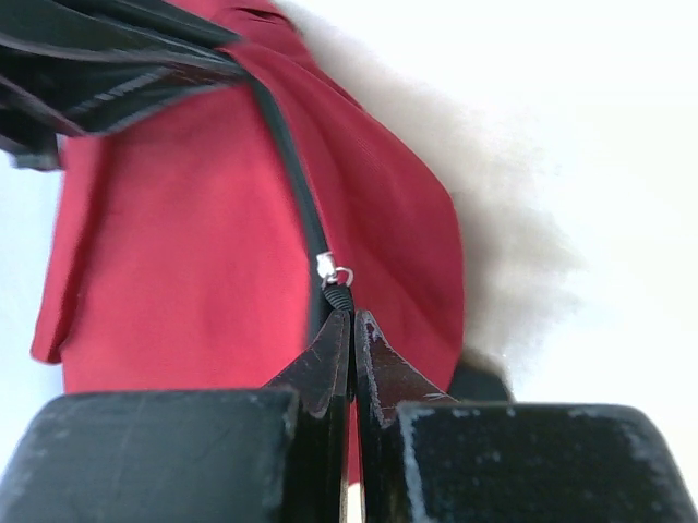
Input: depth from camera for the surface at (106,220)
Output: 27.4 centimetres
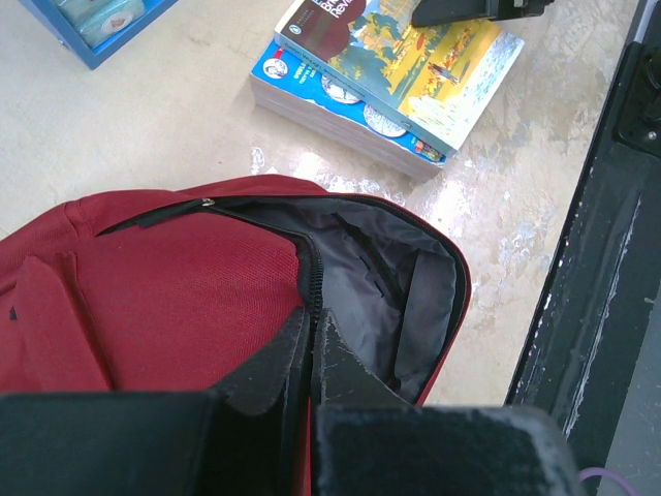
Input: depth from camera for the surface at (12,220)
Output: 37.6 centimetres
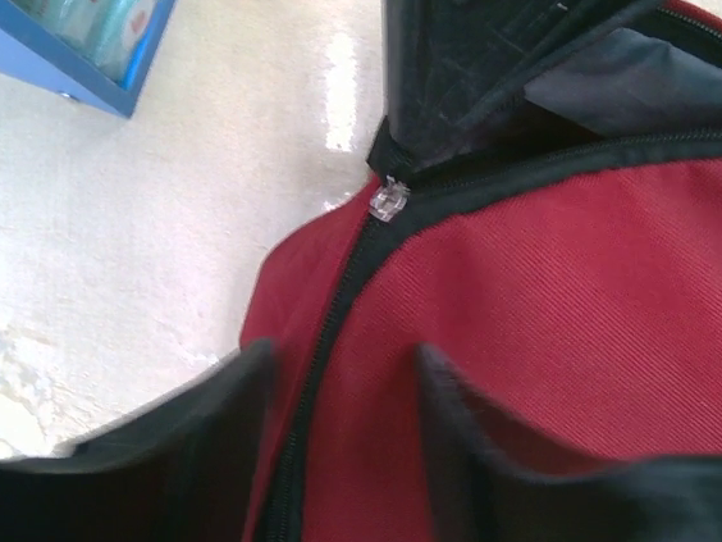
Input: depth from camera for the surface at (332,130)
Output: 30.2 centimetres
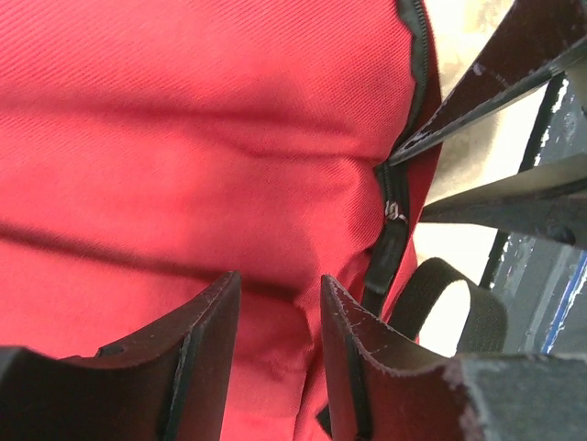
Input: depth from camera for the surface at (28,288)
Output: 14.3 centimetres
